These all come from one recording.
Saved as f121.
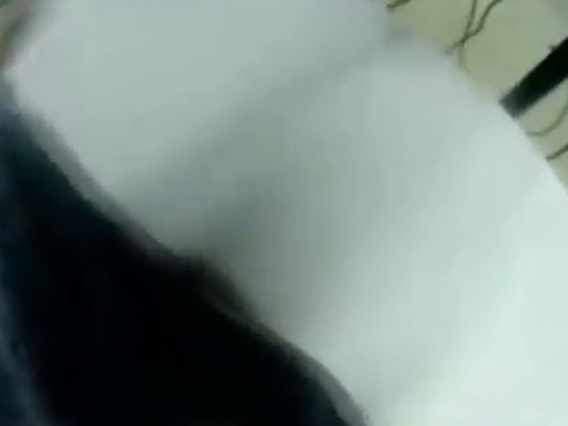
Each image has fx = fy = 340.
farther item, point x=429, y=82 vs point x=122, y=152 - point x=429, y=82
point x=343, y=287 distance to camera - 13.7 centimetres
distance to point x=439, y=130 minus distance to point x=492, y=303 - 3.0 centimetres
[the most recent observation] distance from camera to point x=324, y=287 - 13.6 centimetres
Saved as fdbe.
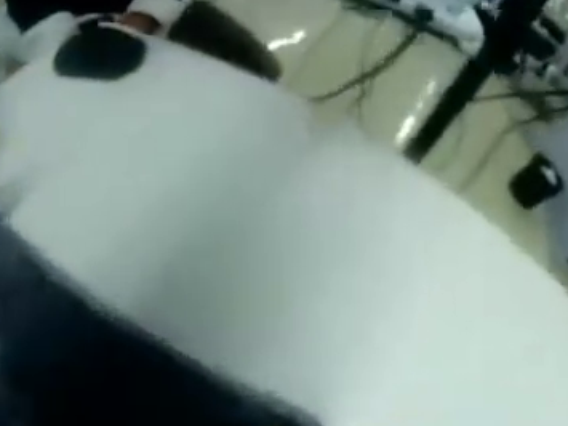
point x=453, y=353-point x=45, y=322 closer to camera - point x=45, y=322
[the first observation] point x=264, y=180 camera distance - 14.9 centimetres
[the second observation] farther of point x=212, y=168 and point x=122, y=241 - point x=212, y=168
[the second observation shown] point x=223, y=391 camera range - 14.2 centimetres
